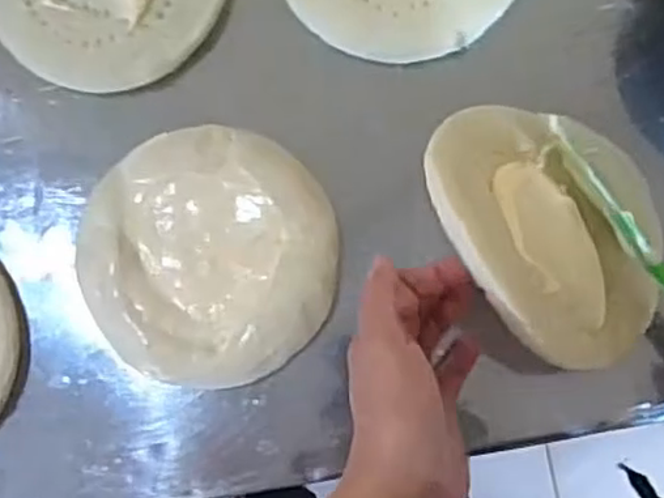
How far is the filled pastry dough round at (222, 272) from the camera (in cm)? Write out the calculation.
Opposite edges: (75, 256), (340, 256)
Real size ≈ 15.3 cm
Size in pixels = 340 − 75 = 265 px
Focal length ≈ 830 px
Distance from the camera = focal length × real size ÷ size in pixels = 830 × 15.3 ÷ 265 = 47.9 cm
